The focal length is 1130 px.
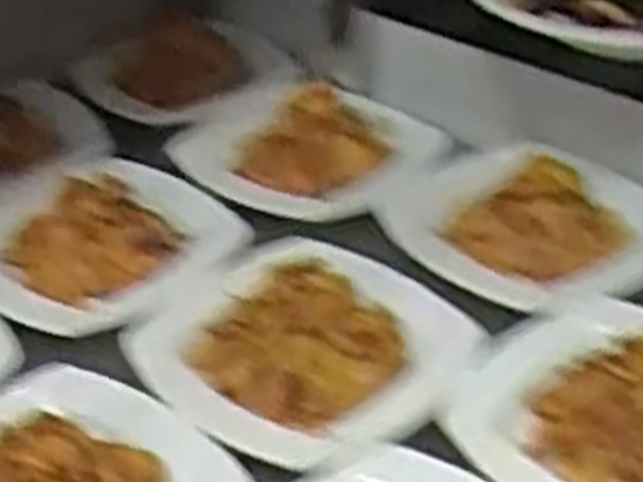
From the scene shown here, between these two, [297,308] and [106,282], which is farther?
[106,282]

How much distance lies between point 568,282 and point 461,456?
19.6cm

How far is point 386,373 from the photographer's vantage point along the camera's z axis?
0.733m

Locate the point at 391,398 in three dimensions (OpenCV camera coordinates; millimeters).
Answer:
(43, 97, 705)

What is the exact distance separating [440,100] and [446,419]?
1.489 feet

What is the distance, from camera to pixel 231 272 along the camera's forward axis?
31.72 inches

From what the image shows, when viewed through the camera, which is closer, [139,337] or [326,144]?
[139,337]

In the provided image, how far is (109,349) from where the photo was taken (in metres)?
0.738

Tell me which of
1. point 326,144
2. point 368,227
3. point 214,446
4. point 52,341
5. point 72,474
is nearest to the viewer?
point 72,474

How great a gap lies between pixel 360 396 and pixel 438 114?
43.3 centimetres

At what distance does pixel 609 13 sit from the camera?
2.429 feet

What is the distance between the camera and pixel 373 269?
80.3 cm

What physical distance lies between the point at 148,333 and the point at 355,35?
1.098 ft

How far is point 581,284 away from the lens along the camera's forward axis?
2.669 feet

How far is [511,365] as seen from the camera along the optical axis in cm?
72.5

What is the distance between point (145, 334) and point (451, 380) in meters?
0.205

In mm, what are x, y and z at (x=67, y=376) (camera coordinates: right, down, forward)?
(-160, 86, 708)

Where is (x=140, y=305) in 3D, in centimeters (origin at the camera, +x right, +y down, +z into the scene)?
(-12.5, 4.4, 77.7)

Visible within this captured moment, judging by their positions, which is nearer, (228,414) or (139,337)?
(228,414)

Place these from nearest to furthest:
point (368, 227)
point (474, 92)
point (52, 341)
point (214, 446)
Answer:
point (214, 446) → point (52, 341) → point (368, 227) → point (474, 92)

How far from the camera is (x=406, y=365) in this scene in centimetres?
73.5

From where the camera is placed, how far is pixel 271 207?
87.8 centimetres

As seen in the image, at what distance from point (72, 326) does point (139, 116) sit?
295 mm
